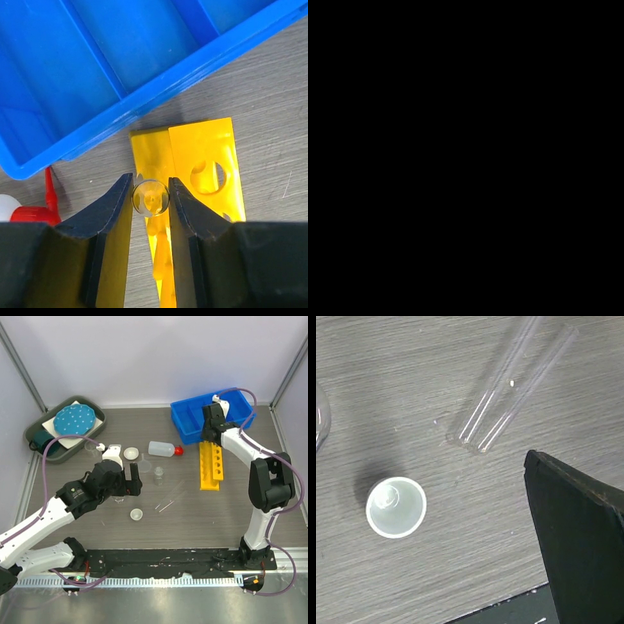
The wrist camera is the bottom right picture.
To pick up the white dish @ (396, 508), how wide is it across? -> 1.8 inches
